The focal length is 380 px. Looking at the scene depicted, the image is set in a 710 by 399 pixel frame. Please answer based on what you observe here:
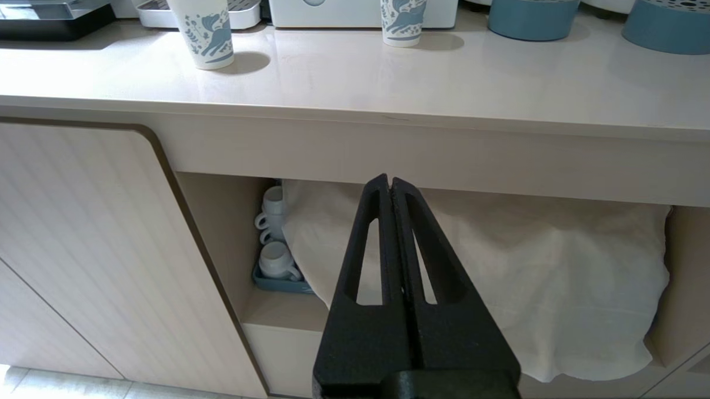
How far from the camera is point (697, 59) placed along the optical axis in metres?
0.487

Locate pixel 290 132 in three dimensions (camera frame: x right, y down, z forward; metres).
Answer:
(-0.073, -0.076, 0.435)

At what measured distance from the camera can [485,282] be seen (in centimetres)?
69.1

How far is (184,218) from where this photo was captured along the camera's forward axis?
546 mm

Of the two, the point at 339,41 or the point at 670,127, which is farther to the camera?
the point at 339,41

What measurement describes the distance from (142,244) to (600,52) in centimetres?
72.5

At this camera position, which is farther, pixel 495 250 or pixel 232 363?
pixel 232 363

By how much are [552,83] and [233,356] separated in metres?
0.794

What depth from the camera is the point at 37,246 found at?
0.654m

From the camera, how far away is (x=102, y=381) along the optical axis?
1090 millimetres

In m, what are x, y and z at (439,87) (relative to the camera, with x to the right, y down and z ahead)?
(0.097, -0.129, 0.440)

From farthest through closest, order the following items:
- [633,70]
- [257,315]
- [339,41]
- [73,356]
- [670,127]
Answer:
[73,356] → [257,315] → [339,41] → [633,70] → [670,127]

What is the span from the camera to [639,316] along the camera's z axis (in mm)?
679

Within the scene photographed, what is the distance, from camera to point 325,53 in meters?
0.521

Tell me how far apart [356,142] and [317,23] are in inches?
10.32

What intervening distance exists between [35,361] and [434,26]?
132.4 cm

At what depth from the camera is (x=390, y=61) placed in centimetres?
49.7

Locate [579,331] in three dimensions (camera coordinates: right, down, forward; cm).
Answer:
(40.5, 23.9, 68.2)

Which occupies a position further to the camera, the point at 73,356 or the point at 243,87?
the point at 73,356

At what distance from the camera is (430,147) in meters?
0.423

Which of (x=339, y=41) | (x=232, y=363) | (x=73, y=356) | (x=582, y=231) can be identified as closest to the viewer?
(x=339, y=41)

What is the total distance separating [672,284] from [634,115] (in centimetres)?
47.2

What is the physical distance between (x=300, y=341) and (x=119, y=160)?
1.589 feet
